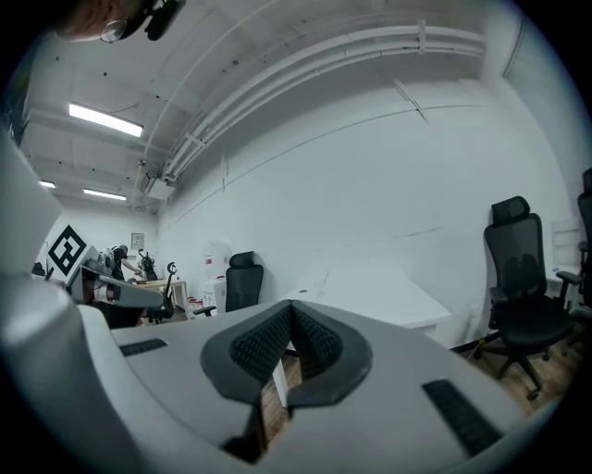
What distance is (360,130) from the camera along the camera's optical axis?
106.4cm

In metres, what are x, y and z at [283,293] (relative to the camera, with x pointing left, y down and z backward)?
(0.115, 0.584, -1.310)

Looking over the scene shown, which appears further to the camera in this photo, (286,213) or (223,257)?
(223,257)

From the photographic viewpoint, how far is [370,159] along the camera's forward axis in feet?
3.345

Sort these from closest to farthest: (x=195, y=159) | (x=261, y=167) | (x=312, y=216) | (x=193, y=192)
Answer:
1. (x=312, y=216)
2. (x=261, y=167)
3. (x=193, y=192)
4. (x=195, y=159)

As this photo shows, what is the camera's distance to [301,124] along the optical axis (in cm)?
138.0

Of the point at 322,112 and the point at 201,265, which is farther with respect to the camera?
the point at 201,265

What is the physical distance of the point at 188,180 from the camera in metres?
2.801

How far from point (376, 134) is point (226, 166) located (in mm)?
2096

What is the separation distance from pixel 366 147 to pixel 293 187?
77.3cm

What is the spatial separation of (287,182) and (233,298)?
4.451ft

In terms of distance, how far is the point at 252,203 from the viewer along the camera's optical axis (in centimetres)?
159.9

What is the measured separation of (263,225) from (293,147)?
921mm

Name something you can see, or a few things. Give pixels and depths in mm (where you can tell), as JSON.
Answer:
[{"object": "cup", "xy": [321, 280]}, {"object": "tabletop", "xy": [388, 297], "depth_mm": 628}]

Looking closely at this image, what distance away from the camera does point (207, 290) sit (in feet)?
4.769

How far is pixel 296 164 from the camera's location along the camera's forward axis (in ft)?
4.451

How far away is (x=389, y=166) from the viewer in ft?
3.091

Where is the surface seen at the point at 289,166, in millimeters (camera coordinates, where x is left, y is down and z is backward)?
(55, -714, -1395)
